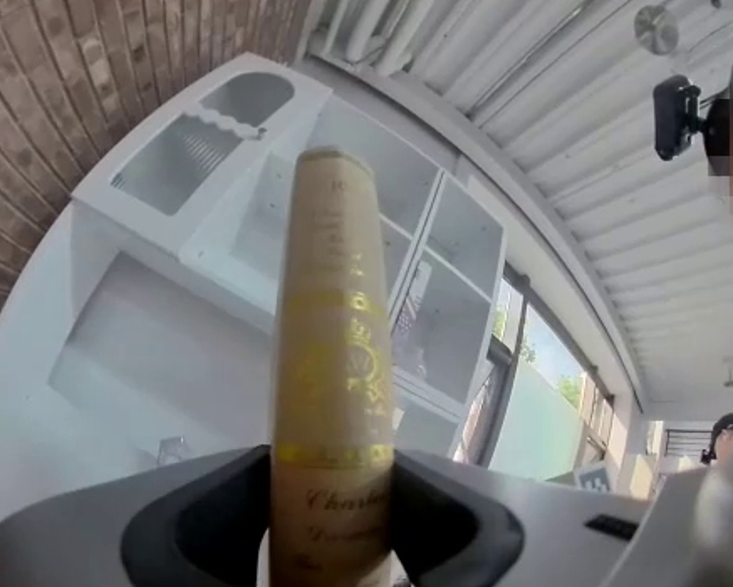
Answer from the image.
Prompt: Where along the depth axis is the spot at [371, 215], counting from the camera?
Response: 0.114 meters

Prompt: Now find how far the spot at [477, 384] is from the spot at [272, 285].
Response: 0.597 meters

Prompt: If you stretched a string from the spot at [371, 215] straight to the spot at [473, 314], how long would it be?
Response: 0.678 meters

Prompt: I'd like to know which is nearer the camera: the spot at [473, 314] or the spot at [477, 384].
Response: The spot at [477, 384]

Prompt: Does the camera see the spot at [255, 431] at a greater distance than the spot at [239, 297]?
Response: Yes

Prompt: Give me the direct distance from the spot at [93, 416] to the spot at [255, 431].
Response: 0.469 meters

